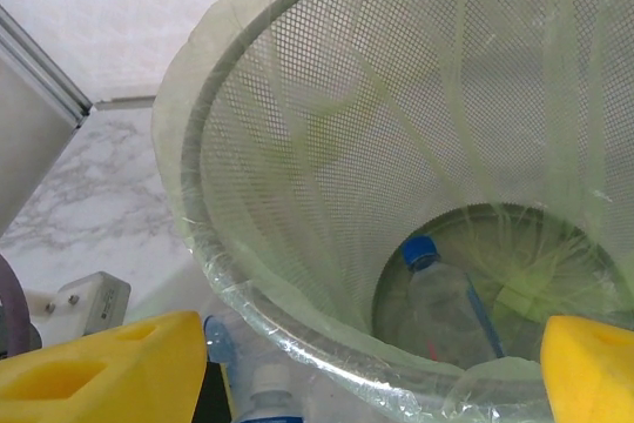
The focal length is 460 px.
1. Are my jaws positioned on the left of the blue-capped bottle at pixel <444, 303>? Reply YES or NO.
YES
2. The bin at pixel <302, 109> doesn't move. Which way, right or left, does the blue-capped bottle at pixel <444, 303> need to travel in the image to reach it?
left
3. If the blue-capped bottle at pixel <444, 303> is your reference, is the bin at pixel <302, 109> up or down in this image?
up
